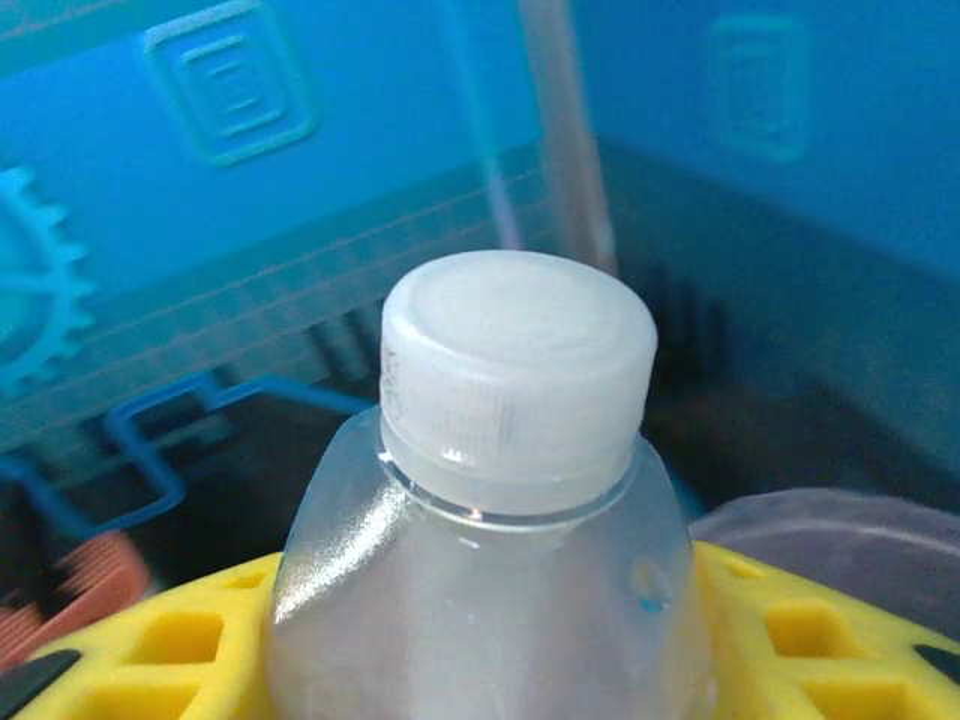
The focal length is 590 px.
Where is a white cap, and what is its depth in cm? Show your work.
Position in the image: (518, 353)
Endpoints: (381, 379), (647, 385)
Size in pixels = sqrt((647 - 381)**2 + (385 - 379)**2) = 266 px
Physical size ~ 3.0 cm
Distance from the camera = focal length * physical size / size in pixels = 590 * 3.0 / 266 = 6.7 cm
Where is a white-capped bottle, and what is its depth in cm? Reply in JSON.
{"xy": [488, 566], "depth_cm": 5.9}
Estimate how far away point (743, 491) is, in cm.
57.2
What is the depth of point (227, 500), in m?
0.71
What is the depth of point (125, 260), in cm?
55.0
